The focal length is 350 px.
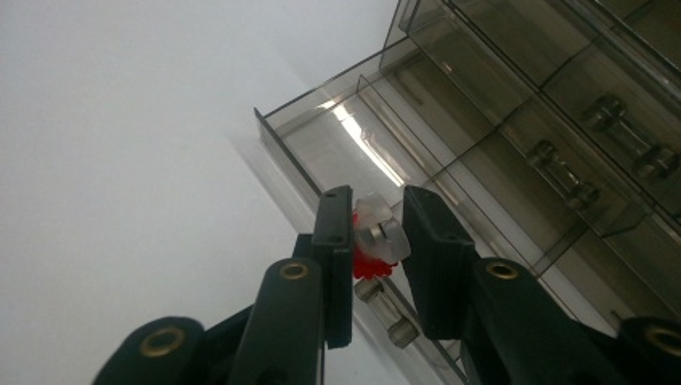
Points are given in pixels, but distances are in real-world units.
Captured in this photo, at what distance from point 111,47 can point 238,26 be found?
0.075 m

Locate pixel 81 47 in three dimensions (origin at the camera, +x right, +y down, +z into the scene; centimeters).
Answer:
(-15.1, -8.4, 20.1)

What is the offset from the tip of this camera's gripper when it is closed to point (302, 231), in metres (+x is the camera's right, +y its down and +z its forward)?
(-0.028, 0.014, 0.069)

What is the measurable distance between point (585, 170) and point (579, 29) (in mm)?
59

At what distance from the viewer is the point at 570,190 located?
0.154 meters

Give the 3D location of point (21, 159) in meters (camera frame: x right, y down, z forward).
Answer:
(-0.160, -0.016, 0.174)

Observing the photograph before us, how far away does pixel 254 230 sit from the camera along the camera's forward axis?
178 millimetres

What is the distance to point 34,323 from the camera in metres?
0.150

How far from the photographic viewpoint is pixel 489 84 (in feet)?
0.546

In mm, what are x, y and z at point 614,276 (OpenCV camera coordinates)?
(156, 48, 197)

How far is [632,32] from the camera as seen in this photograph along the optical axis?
0.381 feet

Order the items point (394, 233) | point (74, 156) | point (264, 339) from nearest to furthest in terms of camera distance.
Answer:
point (264, 339), point (394, 233), point (74, 156)

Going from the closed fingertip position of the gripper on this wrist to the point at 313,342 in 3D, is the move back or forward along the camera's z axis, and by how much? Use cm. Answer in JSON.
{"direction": "back", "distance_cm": 6.3}

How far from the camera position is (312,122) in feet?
0.672

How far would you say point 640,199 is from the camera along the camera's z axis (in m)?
0.139

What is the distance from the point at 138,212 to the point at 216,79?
0.088m

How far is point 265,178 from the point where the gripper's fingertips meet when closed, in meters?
0.092

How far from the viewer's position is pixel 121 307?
15.7cm

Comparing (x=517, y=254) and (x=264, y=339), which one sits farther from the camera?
(x=517, y=254)

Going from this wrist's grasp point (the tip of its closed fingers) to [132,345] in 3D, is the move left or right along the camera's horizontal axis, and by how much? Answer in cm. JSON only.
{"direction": "left", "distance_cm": 4.0}

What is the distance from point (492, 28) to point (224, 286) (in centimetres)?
16.9

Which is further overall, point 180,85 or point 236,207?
point 180,85

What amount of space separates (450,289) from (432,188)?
13.4cm

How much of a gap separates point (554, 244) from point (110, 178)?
0.243m

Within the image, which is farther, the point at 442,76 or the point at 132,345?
the point at 442,76

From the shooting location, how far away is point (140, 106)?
0.193 metres

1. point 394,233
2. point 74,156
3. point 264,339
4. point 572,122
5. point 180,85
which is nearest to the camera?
point 264,339
